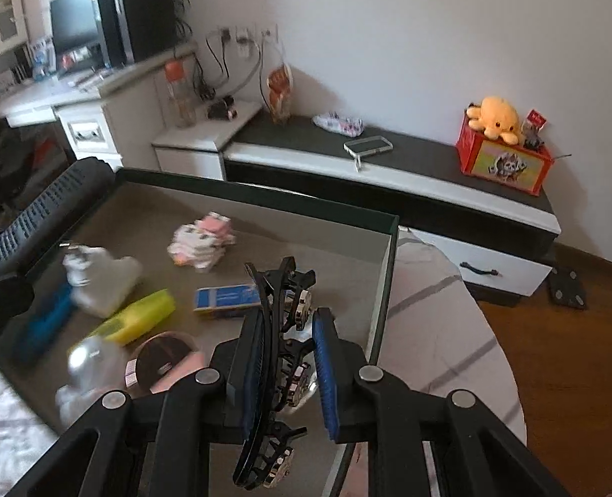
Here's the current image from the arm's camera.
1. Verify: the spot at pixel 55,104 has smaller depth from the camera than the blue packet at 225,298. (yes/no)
No.
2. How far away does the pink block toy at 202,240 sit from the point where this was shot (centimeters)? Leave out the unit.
23.7
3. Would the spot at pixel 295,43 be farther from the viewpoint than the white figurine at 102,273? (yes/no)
Yes.
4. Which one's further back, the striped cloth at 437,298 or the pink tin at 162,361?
striped cloth
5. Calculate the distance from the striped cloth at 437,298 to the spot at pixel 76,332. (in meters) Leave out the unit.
0.301
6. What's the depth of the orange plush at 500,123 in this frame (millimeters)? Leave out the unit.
759
